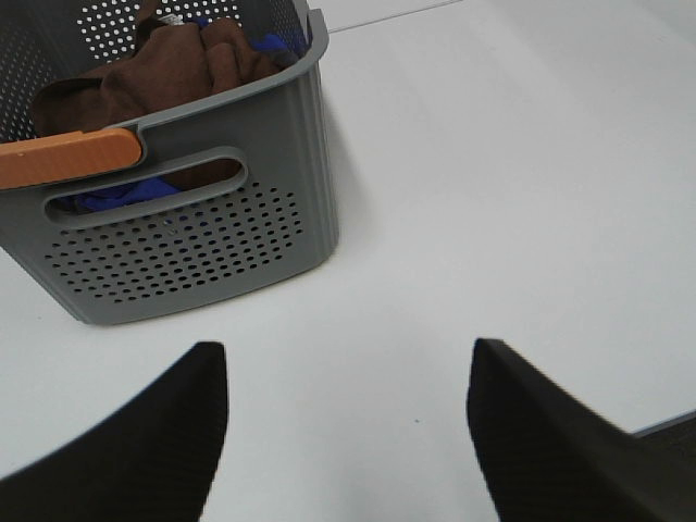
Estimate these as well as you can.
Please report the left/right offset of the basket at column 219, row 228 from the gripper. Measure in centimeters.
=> 8.4 cm left
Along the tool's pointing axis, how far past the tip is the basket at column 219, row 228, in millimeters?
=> 248 mm
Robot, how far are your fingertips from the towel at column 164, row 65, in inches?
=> 14.5 in
